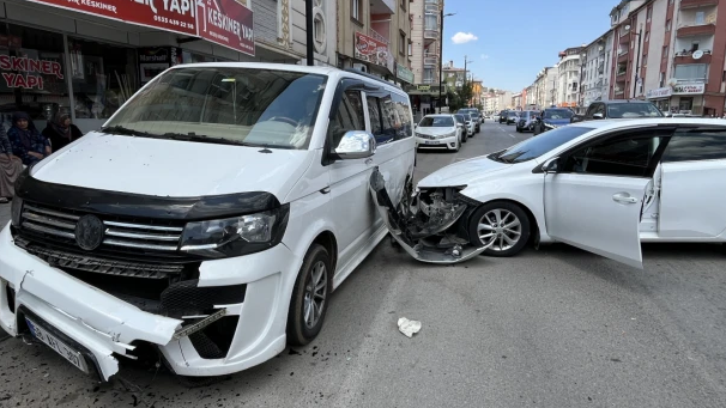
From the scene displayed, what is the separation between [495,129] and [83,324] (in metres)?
42.9

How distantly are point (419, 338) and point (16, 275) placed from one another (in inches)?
101

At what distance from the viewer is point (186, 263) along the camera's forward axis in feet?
8.24

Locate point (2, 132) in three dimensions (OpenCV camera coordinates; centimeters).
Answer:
(-529, -106, 713)

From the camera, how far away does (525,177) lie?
17.3 feet

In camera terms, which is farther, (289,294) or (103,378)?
(289,294)

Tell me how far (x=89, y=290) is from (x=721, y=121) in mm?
6230

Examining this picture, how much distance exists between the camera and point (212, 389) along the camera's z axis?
2.90 m

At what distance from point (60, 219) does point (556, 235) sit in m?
4.52

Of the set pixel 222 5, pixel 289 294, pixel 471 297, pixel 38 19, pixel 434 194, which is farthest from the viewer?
pixel 222 5

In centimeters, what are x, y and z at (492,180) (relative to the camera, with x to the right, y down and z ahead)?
(147, -27, 535)

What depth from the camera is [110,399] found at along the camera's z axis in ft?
9.20

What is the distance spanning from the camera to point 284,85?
3.90 metres

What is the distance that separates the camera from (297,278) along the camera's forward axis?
3046 mm

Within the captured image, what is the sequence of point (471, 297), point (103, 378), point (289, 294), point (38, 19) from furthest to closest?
point (38, 19), point (471, 297), point (289, 294), point (103, 378)

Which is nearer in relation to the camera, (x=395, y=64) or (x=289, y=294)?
(x=289, y=294)

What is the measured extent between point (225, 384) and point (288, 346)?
1.71ft

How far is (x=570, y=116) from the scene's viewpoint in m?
24.7

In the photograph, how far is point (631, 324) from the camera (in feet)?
12.3

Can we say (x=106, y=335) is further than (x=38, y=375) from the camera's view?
No

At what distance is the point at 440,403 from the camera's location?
277cm

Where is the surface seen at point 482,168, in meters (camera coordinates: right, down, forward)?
(1.47, -0.44, 5.84)

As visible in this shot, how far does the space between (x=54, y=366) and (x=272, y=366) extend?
4.57 feet
